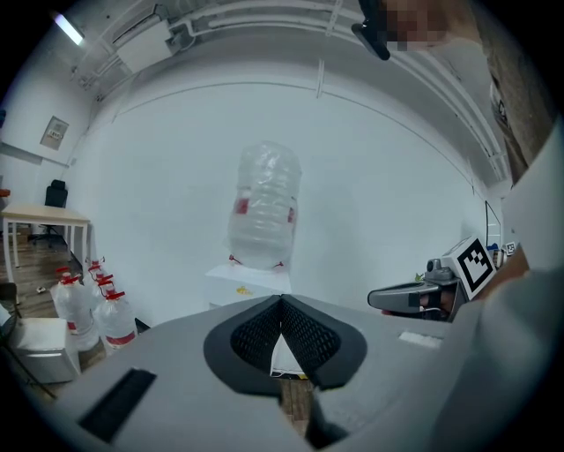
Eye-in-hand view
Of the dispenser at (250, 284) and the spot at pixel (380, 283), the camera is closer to the dispenser at (250, 284).
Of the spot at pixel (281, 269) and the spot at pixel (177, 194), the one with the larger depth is the spot at pixel (177, 194).
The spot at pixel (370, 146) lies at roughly 75.3 cm from the camera.
